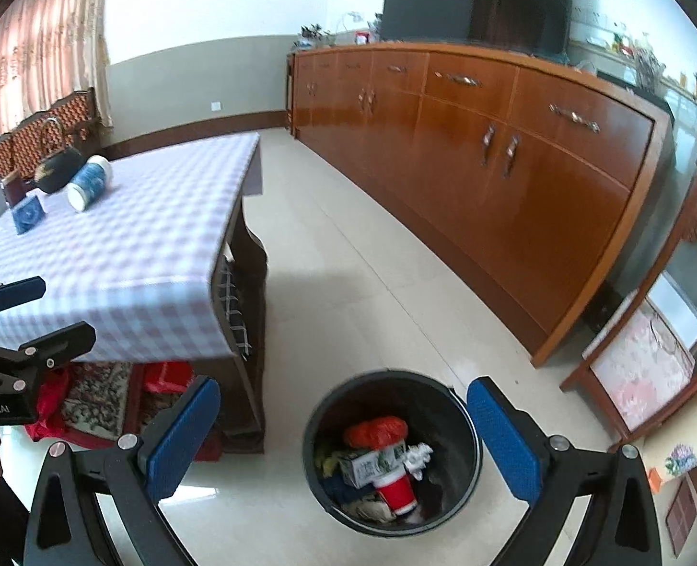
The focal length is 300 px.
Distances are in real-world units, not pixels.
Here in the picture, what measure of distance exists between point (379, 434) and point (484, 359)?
0.437 m

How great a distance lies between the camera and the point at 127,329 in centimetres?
21.6

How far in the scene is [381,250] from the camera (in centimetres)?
105.6

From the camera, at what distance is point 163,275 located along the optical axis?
0.213m

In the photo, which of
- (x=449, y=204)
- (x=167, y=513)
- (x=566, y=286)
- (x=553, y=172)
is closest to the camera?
(x=167, y=513)

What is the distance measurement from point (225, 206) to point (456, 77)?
0.822 metres

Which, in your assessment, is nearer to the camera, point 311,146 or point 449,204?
point 449,204

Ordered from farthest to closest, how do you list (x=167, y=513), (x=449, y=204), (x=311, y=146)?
(x=311, y=146) → (x=449, y=204) → (x=167, y=513)

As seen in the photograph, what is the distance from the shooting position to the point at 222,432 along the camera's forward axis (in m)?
0.430

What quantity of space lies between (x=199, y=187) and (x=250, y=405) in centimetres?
32.9

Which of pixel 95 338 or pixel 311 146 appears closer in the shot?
pixel 95 338

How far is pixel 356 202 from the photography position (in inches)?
52.43

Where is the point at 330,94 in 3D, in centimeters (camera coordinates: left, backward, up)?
(10.1, -145.5, 110.0)

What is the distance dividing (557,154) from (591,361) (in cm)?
52.6

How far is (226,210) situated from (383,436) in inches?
15.87

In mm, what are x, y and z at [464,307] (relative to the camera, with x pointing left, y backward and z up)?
(-363, -868, -74)

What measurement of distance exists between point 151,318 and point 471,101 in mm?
910

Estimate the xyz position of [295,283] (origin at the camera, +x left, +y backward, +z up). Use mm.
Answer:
(161, -887, -3)

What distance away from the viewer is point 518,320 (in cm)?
75.7

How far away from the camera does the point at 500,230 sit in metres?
0.752

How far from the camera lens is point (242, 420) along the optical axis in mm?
407

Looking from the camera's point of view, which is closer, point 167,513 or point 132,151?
point 167,513

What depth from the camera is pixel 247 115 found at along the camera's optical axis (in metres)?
2.300
